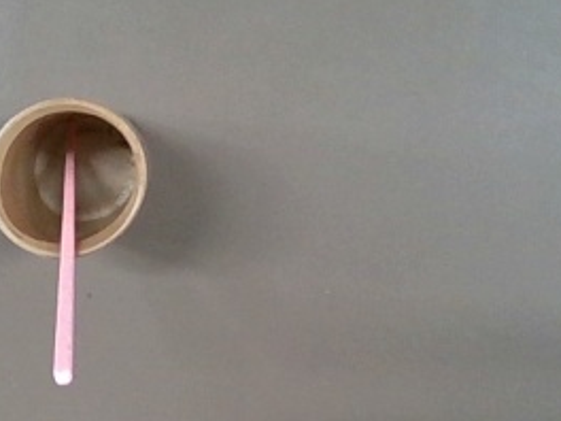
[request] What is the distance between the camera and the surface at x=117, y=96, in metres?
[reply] 0.527 metres.
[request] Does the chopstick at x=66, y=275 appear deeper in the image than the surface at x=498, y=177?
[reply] No.
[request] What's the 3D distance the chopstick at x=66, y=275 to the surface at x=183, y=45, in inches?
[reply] 8.0 inches.
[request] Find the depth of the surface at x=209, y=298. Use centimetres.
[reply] 54.7 centimetres.
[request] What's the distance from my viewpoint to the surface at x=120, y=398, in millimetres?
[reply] 546 millimetres.
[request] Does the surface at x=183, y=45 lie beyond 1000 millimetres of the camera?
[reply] No.
